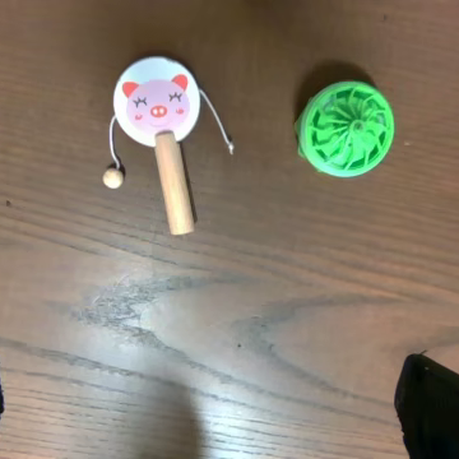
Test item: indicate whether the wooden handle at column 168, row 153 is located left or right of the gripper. Left
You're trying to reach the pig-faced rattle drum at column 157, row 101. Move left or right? Left
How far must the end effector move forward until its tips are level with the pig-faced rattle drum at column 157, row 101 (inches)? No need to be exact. Around 7 in
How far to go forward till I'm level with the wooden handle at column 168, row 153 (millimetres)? Around 162 mm
